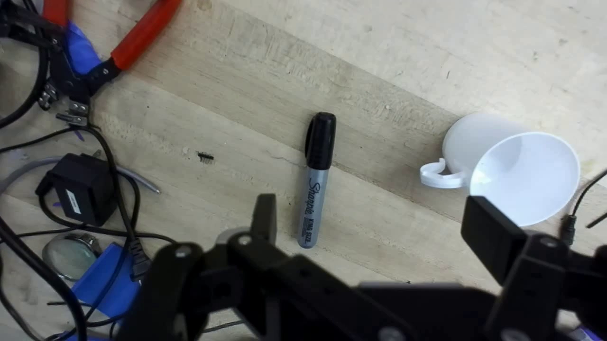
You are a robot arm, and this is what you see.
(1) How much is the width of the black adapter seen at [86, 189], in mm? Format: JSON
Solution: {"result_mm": 72}
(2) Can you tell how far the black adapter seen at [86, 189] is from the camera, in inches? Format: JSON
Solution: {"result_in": 12.2}
